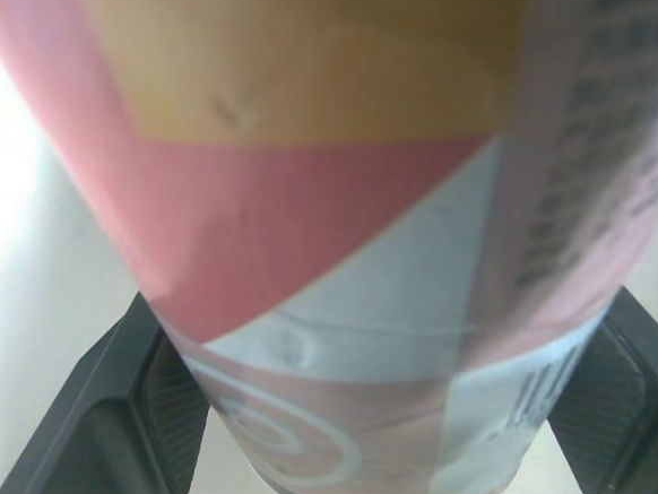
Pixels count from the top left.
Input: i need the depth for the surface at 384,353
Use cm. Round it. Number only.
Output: 5
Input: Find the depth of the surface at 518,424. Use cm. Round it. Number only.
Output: 6
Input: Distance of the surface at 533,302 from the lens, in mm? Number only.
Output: 53
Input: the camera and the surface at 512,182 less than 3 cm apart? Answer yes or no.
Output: no
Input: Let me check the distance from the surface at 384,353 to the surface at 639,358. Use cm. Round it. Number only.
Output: 4
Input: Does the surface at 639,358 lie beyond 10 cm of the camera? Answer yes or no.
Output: no
